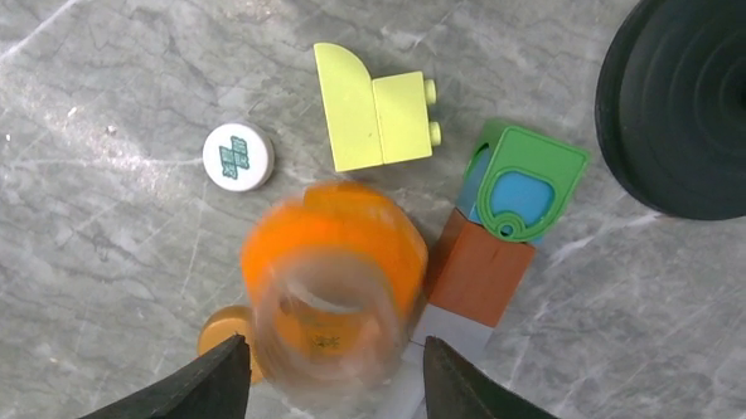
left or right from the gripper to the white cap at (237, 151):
left
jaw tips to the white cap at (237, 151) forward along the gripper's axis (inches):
3.9
